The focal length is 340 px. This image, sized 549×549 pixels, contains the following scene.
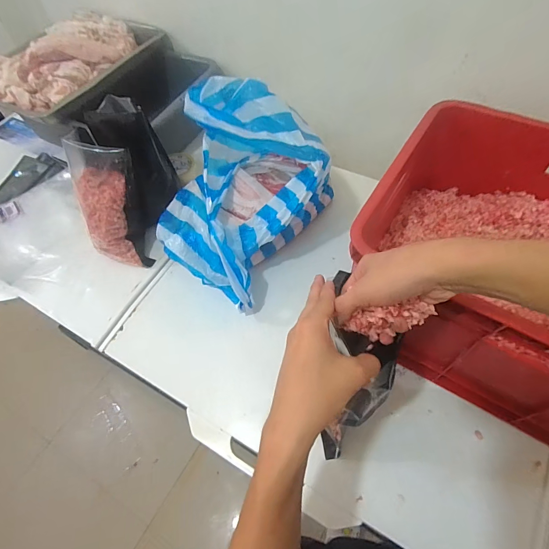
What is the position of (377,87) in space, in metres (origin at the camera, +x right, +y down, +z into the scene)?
(0.252, -0.457, 0.831)

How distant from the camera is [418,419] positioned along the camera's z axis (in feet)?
1.792

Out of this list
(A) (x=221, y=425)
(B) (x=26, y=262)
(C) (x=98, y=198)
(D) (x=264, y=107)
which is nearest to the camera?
(D) (x=264, y=107)

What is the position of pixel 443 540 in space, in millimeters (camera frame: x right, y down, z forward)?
(236, 370, 472)

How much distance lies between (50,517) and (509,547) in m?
1.757

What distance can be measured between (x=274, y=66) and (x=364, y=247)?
0.701m

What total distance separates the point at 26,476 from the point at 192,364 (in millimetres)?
1494

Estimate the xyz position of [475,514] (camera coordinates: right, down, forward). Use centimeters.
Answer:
(28.8, 34.3, 48.5)

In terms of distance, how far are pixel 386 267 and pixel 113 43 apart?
36.83 inches

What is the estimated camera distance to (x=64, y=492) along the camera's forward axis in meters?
1.497

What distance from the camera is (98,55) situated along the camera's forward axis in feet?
2.656

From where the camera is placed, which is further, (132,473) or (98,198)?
(132,473)

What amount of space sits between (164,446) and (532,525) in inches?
55.02

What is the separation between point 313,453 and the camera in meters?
0.538

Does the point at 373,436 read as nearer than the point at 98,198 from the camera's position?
Yes

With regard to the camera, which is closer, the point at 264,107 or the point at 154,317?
the point at 264,107

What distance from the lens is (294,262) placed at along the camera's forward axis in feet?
2.350

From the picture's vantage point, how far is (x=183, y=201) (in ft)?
2.124

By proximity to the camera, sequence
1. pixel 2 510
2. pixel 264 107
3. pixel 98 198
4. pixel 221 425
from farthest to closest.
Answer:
pixel 2 510 > pixel 98 198 > pixel 221 425 > pixel 264 107

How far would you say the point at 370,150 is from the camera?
90.3cm

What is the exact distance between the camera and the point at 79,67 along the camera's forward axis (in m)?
0.795

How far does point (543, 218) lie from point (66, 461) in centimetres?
193.9

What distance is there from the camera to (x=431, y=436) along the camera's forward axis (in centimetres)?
53.4
